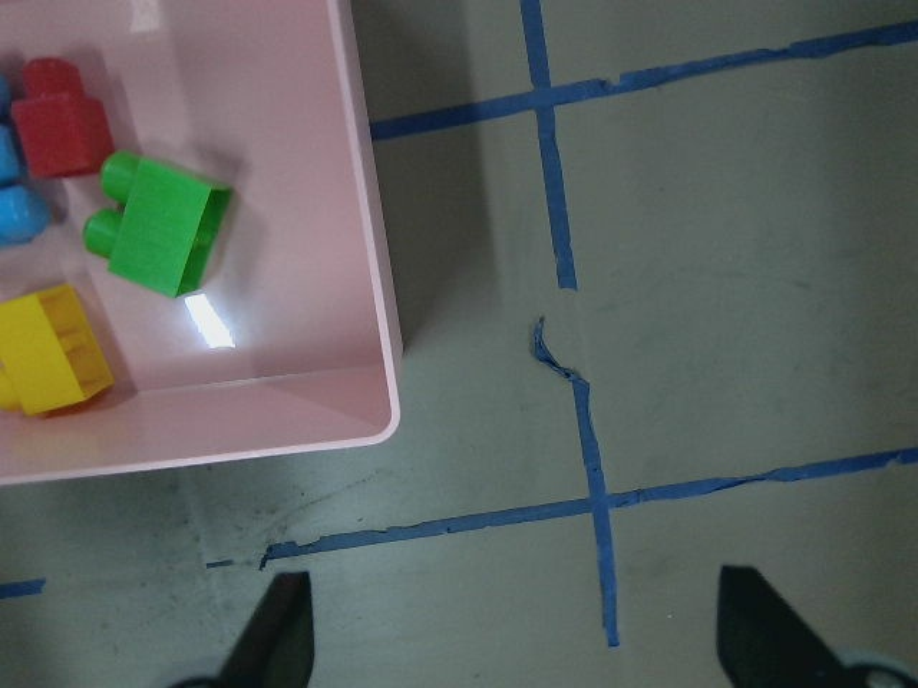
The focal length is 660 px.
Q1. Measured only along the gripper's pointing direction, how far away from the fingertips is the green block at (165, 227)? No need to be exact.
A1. roughly 192 mm

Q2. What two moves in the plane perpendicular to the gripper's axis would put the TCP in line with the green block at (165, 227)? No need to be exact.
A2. left: 166 mm / up: 102 mm

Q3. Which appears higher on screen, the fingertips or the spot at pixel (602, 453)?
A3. the spot at pixel (602, 453)

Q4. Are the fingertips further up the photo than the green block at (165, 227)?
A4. no

